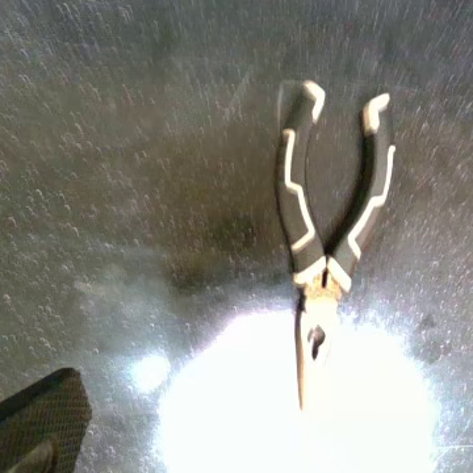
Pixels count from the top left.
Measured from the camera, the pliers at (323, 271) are 21.3cm away.
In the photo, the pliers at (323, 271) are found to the right of the gripper.
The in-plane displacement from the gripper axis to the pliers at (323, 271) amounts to 1.4cm right and 3.5cm down.
